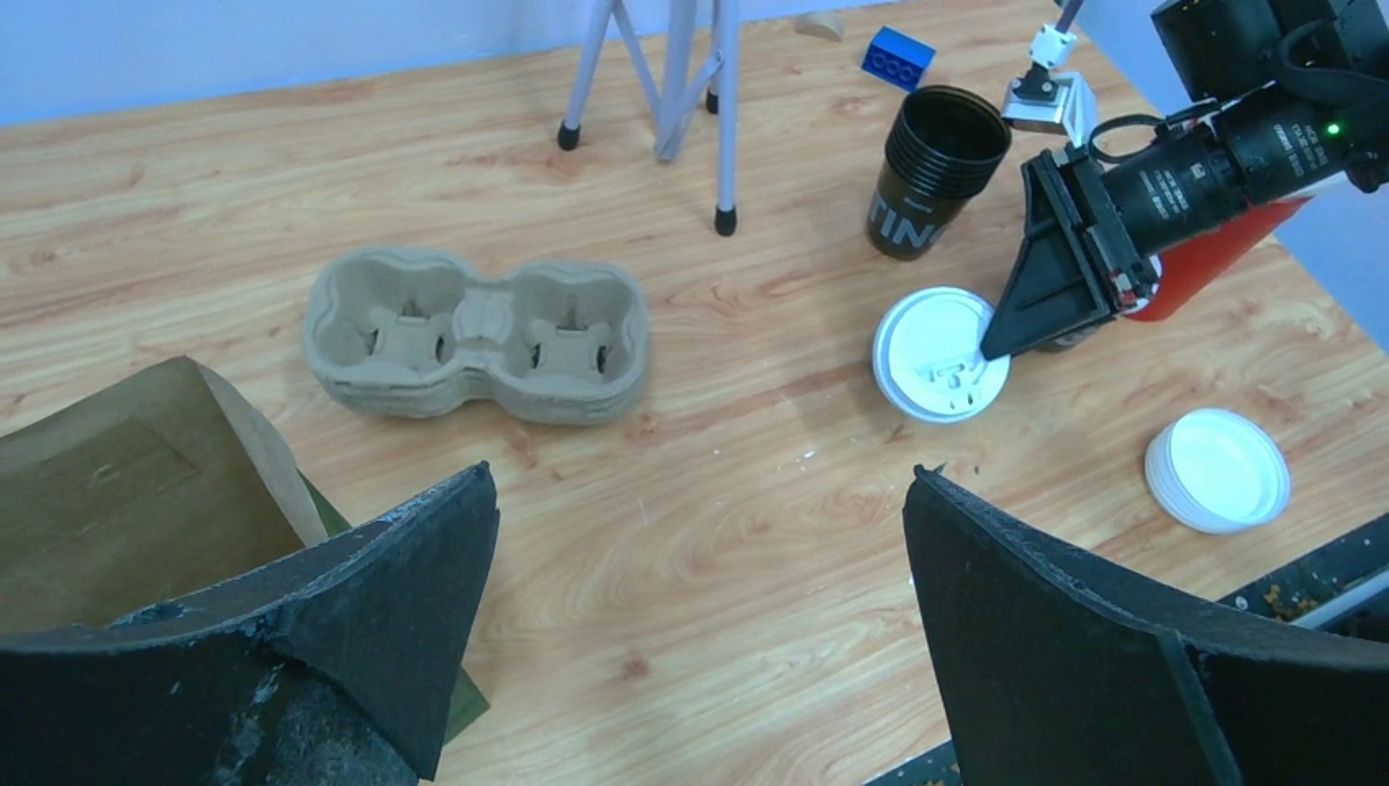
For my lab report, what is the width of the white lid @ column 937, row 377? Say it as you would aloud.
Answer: seven centimetres
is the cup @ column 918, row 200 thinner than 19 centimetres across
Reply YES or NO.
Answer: YES
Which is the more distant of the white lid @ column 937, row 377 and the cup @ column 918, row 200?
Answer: the cup
